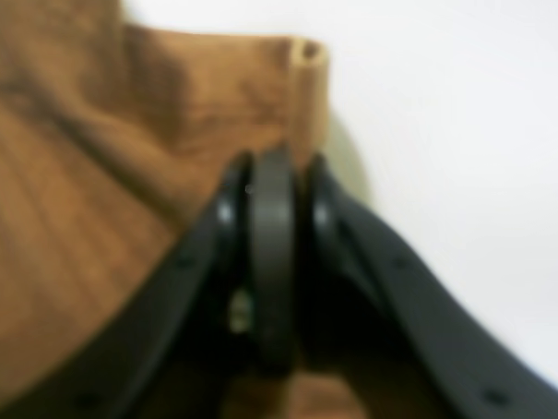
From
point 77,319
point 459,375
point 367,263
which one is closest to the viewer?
point 459,375

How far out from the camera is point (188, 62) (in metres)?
0.12

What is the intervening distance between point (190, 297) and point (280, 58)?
75mm

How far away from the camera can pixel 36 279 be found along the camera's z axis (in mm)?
125

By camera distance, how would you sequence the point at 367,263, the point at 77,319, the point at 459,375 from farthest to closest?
the point at 77,319 > the point at 367,263 > the point at 459,375

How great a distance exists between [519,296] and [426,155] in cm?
4.6

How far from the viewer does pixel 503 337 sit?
0.13m

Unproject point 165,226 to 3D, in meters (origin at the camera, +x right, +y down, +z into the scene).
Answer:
(-0.028, 0.004, 0.127)

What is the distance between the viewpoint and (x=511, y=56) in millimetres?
133

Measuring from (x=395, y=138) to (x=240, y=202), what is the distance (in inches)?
2.10

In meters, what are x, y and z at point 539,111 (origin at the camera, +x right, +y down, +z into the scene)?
(0.069, -0.026, 0.133)

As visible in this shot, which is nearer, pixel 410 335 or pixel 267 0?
pixel 410 335

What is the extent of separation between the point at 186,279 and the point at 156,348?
17mm

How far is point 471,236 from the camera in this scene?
133 millimetres

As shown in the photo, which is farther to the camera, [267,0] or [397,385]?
[267,0]

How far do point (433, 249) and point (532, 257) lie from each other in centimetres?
2.7

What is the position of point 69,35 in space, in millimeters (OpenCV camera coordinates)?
(-51, -42, 125)

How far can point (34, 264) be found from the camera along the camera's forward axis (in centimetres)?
12.5

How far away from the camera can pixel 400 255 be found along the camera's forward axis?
0.08 m

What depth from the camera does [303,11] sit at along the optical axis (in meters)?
0.13

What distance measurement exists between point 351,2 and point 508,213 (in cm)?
6.9

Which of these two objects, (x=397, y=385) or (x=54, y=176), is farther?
(x=54, y=176)

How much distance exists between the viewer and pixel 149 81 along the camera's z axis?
0.416 feet
